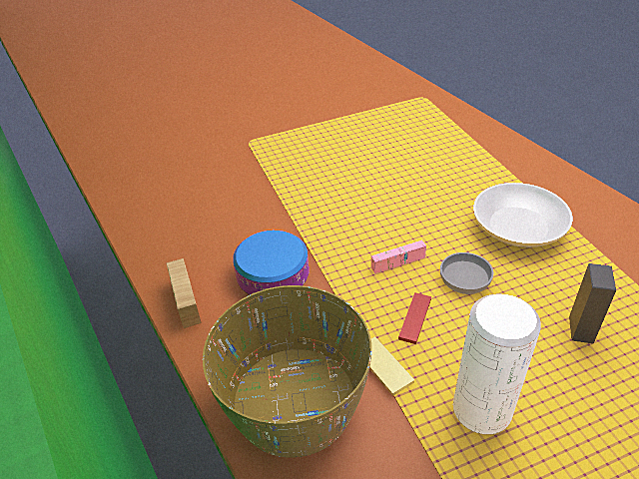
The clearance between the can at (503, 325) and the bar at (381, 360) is 0.040 metres.
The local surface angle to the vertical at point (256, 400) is 90°.
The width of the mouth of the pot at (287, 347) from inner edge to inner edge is 0.142 metres.
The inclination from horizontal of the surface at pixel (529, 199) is 40°.
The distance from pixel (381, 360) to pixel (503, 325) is 0.167 metres.
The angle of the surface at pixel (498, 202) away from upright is 54°.
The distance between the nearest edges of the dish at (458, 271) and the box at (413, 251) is 0.024 metres.
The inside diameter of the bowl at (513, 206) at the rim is 0.108 metres.
